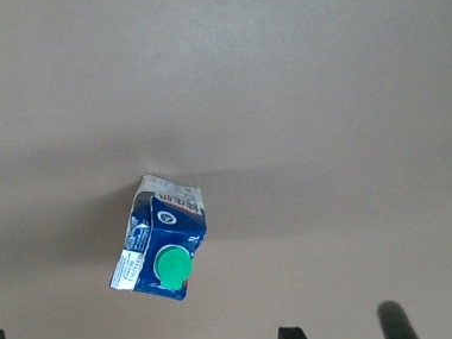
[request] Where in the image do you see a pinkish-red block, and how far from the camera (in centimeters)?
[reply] Not in frame
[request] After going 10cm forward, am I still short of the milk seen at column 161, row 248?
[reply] Yes
